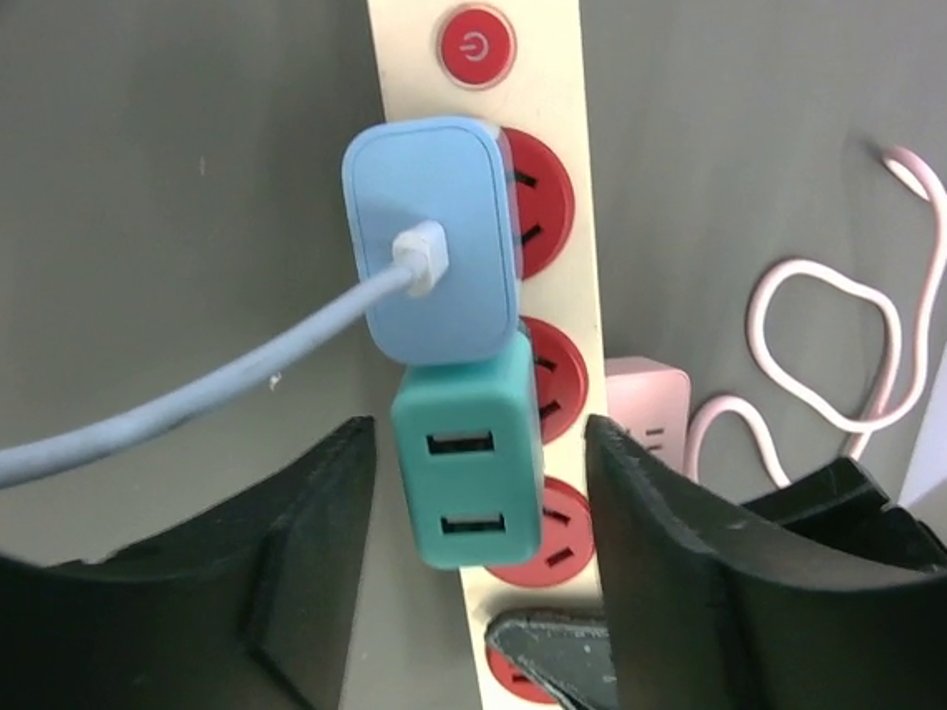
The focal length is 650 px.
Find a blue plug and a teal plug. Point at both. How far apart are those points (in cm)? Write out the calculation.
Blue plug: pixel (428, 170), depth: about 10.9 cm
Teal plug: pixel (466, 418), depth: about 11.9 cm
Gap in the image plane: about 4.4 cm
Depth gap = 11.9 - 10.9 = 1.0 cm
Straight-line distance = sqrt(gap in the image plane^2 + depth gap^2) = sqrt(4.4^2 + 1.0^2) = 4.5 cm
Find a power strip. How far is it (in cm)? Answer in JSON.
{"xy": [476, 34], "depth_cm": 13.1}
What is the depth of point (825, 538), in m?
0.205
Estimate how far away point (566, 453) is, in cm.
16.7
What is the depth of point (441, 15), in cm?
13.1
